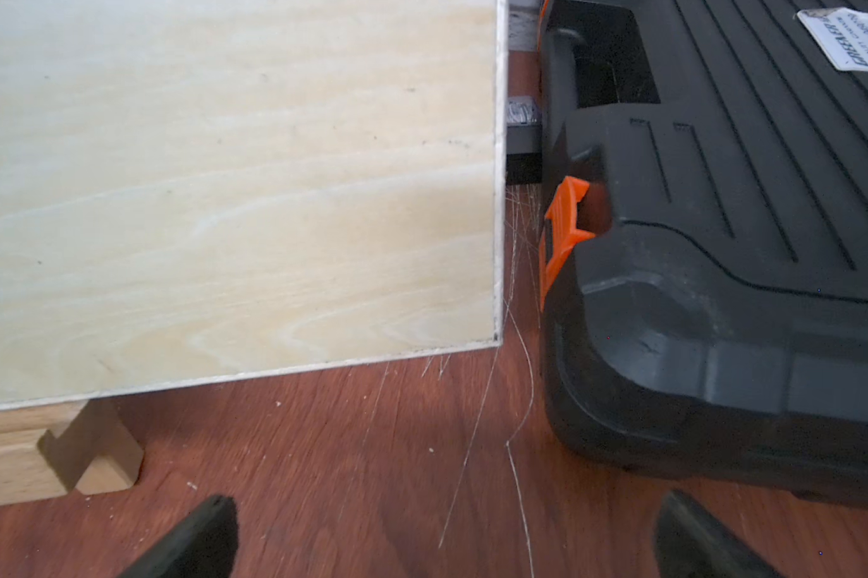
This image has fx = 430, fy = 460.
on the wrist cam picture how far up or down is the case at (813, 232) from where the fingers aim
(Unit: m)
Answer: Around 0.039 m up, I think.
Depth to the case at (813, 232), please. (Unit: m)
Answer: It's about 0.135 m away.
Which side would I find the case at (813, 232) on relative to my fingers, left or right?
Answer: My answer: right.
